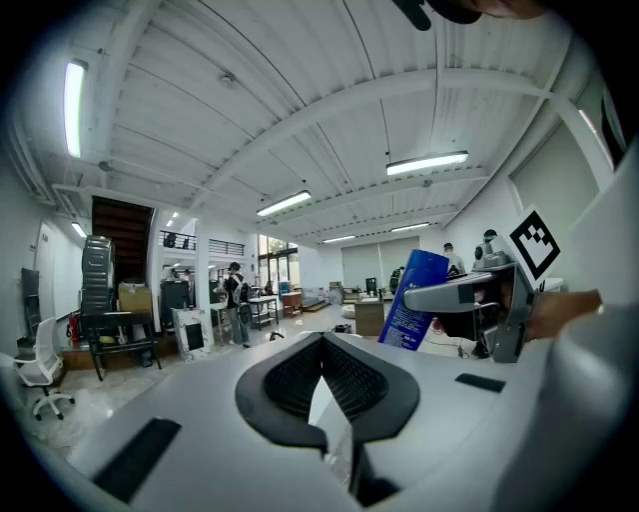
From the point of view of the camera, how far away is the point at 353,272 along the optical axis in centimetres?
536.4

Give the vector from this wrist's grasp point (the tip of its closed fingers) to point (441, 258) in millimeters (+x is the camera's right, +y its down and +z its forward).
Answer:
(148, -51, 52)

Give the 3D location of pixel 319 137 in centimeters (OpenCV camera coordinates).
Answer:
(0.9, -146.7, 157.2)

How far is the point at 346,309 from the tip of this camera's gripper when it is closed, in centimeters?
441.0

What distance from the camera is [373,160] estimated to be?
6.599 feet

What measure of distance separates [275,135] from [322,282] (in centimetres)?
471.4

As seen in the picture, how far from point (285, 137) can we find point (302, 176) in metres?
0.991

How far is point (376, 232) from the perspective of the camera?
4.983 meters

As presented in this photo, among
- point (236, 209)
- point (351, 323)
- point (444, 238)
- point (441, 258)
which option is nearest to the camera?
point (441, 258)

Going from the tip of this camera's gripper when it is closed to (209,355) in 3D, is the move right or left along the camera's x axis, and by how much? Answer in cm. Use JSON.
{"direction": "left", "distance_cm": 187.6}

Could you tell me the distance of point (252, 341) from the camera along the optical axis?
271.1 centimetres

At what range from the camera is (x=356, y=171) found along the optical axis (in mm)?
2289

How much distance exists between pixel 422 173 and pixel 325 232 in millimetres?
3405

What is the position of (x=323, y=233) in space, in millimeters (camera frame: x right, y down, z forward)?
(161, -804, 5145)

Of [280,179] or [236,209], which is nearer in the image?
[280,179]

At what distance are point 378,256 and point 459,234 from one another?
9.219ft

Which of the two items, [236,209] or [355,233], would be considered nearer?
[236,209]

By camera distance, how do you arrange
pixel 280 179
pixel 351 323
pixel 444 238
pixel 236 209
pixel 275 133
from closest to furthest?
pixel 275 133 → pixel 280 179 → pixel 236 209 → pixel 351 323 → pixel 444 238

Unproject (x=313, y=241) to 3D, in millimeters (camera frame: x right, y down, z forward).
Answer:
(-224, -546, 5326)

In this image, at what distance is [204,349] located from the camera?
1.919 metres

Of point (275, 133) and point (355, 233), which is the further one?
point (355, 233)

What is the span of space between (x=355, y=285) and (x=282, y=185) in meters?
4.148

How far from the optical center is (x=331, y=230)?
5065 millimetres

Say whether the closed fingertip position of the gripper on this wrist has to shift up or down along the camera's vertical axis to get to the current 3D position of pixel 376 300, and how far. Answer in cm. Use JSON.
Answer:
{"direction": "down", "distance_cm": 72.8}

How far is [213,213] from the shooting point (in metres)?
2.886

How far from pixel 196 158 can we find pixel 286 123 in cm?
136.8

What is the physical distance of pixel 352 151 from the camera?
1.835 metres
